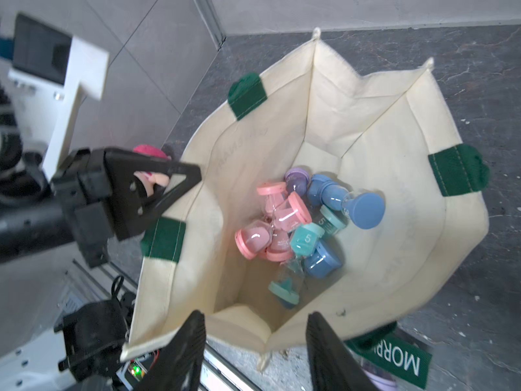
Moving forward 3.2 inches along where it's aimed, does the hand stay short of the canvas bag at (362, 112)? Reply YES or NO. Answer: YES
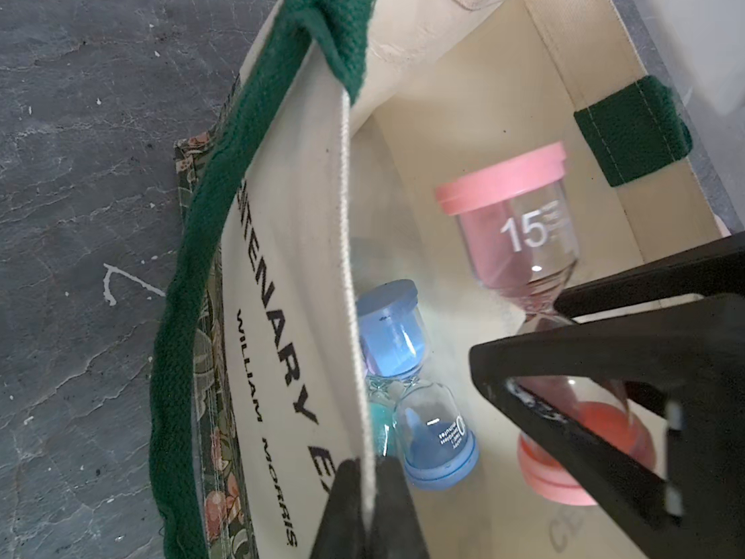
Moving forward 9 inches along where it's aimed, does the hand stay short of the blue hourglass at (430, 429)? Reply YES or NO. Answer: NO
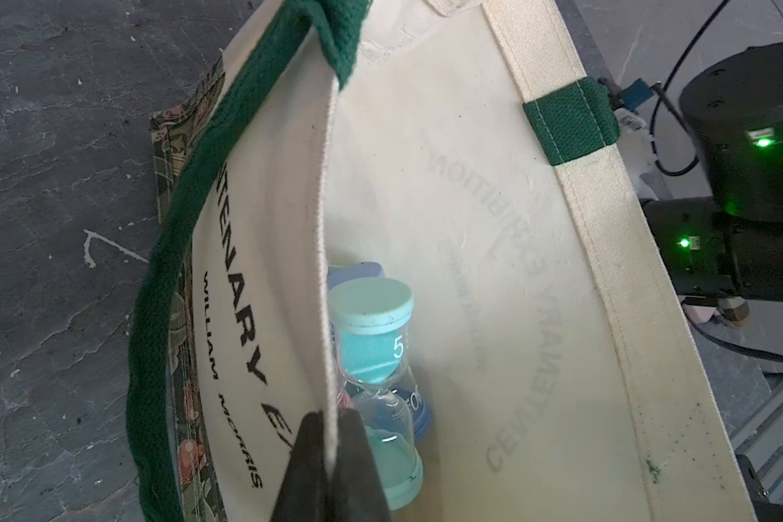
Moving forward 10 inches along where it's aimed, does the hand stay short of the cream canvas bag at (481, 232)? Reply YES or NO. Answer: NO
